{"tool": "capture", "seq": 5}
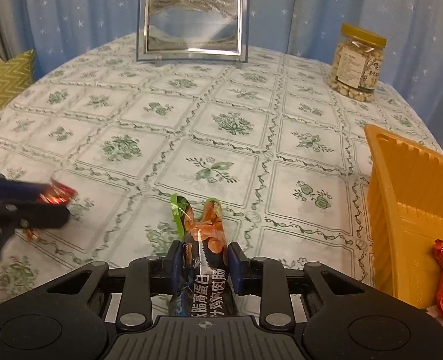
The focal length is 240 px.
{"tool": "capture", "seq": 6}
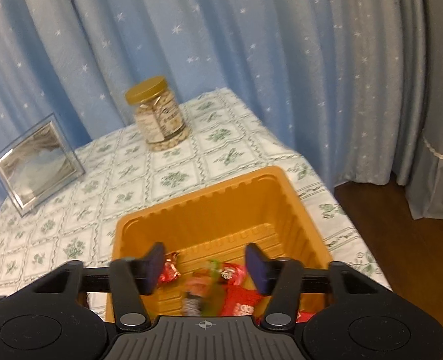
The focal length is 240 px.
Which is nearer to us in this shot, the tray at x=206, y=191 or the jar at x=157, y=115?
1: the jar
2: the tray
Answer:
2
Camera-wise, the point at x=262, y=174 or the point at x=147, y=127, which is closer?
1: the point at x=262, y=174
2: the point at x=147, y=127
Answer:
1
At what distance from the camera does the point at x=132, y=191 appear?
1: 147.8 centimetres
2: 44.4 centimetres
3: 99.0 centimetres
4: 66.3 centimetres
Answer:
2
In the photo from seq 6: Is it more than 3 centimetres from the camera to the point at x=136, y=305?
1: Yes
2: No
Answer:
1
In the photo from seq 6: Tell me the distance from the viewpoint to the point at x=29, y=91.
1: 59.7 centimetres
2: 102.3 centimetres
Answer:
1
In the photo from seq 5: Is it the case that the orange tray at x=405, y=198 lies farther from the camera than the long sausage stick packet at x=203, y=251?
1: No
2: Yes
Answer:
2
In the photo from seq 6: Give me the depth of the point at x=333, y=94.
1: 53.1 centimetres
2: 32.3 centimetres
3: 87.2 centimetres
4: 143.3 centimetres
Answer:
3
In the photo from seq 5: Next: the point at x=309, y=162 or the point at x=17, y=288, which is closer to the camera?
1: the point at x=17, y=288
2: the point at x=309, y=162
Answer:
1
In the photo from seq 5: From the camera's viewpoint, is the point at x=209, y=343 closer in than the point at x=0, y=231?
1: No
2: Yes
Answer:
2
